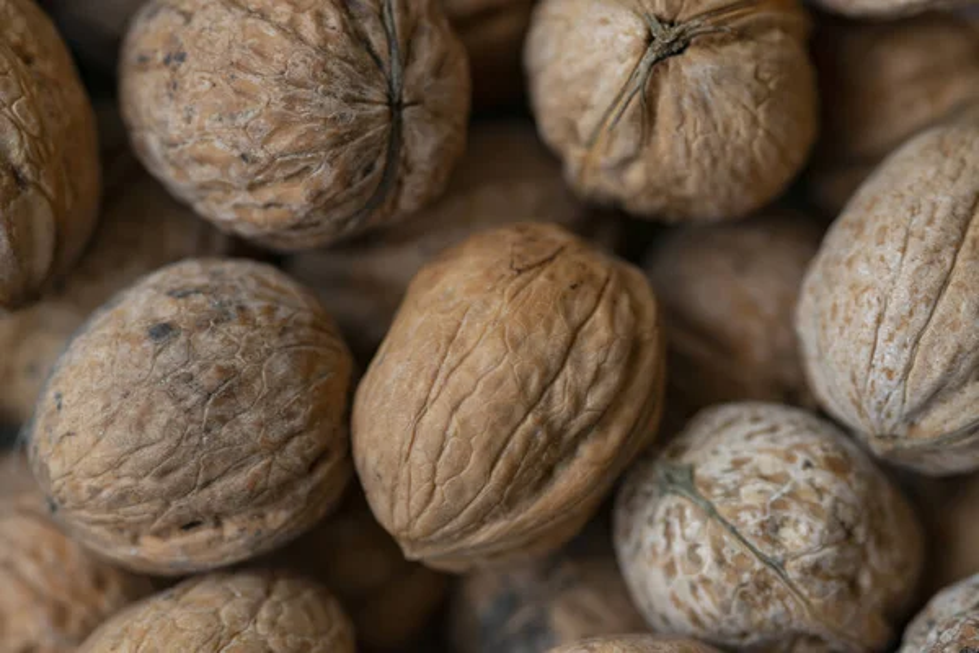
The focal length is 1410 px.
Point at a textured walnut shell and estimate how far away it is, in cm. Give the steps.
Position in the image: (506, 397)
Opposite edges: (408, 557), (594, 250)
Apparent span = sqrt((594 - 408)^2 + (557 - 250)^2) = 359 px
Actual span ≈ 3.9 cm
Distance from the camera = focal length * actual span / apparent span = 1410 * 3.9 / 359 = 15.3 cm
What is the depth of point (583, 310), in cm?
15.4
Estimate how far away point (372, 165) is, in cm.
16.0
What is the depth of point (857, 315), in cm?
15.4
